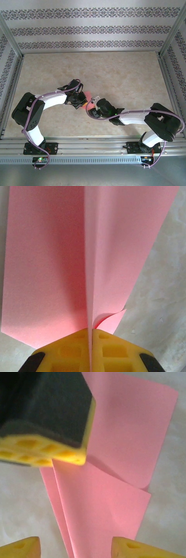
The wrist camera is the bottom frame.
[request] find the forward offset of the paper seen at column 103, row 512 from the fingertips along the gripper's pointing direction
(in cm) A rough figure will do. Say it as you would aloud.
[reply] four centimetres
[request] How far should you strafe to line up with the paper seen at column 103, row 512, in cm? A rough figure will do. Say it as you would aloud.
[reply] two centimetres to the right
